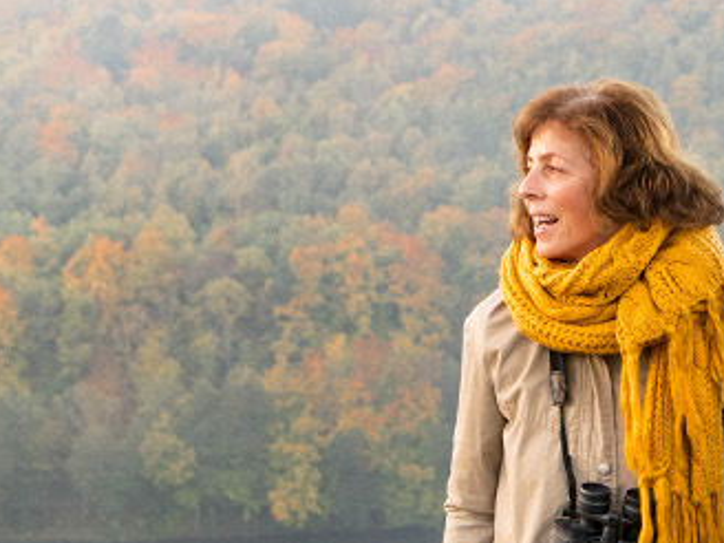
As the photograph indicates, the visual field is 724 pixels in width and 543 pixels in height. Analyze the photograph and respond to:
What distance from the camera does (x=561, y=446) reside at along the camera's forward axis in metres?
2.68

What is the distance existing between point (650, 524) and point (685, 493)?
0.08m

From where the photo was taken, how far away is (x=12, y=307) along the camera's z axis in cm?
1737

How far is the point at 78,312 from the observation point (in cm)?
1753

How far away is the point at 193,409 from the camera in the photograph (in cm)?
1706

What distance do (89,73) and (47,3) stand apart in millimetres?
1068

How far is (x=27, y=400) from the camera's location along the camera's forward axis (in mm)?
17020

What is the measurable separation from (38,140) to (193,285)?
2314 mm

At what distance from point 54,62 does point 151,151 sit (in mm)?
1619

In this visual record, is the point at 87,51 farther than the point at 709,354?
Yes

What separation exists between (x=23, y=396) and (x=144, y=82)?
385 centimetres

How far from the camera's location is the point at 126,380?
56.8 ft

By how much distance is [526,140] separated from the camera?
272cm

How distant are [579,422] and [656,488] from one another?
0.17m

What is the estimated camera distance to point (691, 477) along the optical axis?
2.63m

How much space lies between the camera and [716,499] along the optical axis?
266 cm

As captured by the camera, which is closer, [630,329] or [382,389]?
[630,329]

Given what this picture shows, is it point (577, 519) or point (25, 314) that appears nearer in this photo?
point (577, 519)

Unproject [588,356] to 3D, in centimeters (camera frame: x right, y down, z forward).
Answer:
(35, 13, 269)

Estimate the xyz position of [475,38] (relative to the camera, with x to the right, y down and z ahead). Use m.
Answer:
(1.27, -2.55, 19.56)

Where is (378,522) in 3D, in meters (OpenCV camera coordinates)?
(0.17, 2.35, 16.73)
